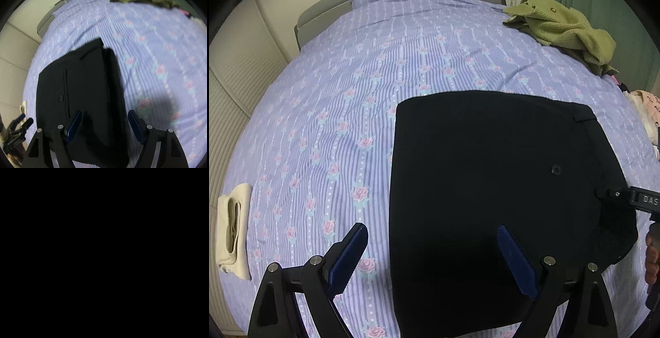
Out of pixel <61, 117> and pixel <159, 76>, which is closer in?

Pixel <159, 76>.

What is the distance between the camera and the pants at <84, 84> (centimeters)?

13.6 cm.

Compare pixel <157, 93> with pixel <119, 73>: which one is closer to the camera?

Pixel <157, 93>.

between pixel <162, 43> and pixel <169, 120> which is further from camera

Pixel <162, 43>.

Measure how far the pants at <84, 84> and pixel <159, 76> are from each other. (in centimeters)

13.1 cm.

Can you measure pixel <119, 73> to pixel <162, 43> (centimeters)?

12.4 cm.

